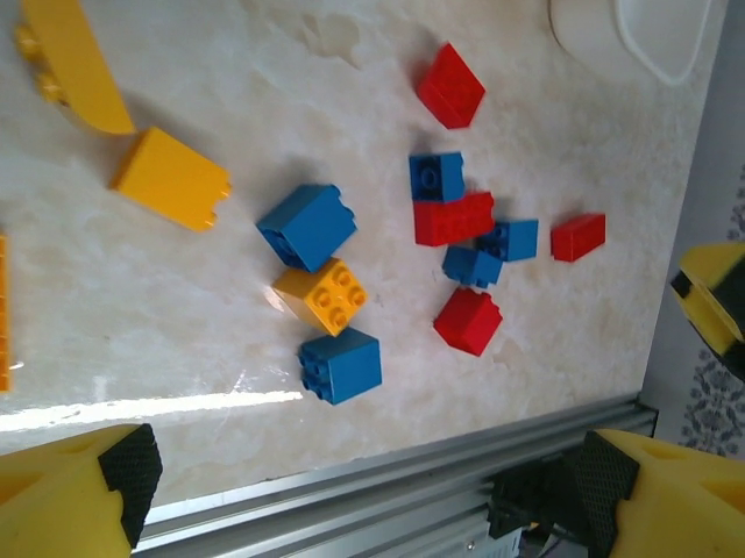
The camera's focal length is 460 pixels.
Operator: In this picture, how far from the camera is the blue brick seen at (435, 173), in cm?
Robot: approximately 30.4 cm
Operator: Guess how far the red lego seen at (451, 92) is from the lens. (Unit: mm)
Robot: approximately 302 mm
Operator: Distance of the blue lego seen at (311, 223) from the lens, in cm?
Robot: approximately 24.4 cm
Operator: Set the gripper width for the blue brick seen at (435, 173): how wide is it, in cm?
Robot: approximately 3.6 cm
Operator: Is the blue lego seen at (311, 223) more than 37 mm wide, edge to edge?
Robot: yep
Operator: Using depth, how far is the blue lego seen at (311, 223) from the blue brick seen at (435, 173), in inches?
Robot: approximately 4.1 in
